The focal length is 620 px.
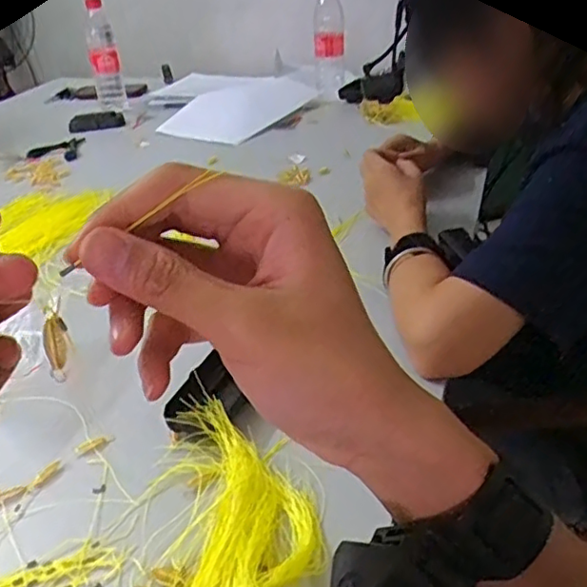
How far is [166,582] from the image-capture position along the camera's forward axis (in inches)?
14.78

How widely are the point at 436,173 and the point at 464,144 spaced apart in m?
0.17

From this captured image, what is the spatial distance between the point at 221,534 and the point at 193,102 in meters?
0.96

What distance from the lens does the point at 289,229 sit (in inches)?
9.11

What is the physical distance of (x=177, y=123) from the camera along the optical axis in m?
1.13

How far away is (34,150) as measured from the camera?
3.492 ft

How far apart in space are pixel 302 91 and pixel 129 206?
1.01m

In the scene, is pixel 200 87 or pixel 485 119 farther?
pixel 200 87

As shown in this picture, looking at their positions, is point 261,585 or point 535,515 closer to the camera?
point 535,515

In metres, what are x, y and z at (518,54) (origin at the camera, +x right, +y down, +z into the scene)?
(0.247, -0.261, 0.676)

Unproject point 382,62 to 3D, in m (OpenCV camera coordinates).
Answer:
(0.100, -0.259, 0.693)

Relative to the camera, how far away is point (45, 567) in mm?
395

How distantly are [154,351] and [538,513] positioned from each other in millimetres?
167

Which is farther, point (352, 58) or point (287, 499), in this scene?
point (352, 58)

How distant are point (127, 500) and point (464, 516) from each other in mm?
272

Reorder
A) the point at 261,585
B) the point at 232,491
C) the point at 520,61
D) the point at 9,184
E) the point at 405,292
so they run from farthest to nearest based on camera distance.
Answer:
the point at 9,184
the point at 520,61
the point at 405,292
the point at 232,491
the point at 261,585

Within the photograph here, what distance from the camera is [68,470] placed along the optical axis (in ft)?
1.52

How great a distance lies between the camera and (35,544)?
0.41 m

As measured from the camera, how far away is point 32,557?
16.01 inches

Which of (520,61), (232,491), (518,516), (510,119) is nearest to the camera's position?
(518,516)

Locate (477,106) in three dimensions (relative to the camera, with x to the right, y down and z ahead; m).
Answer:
(0.246, -0.251, 0.829)

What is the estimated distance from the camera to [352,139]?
0.98 metres

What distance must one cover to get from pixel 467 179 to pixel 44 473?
1.795 feet
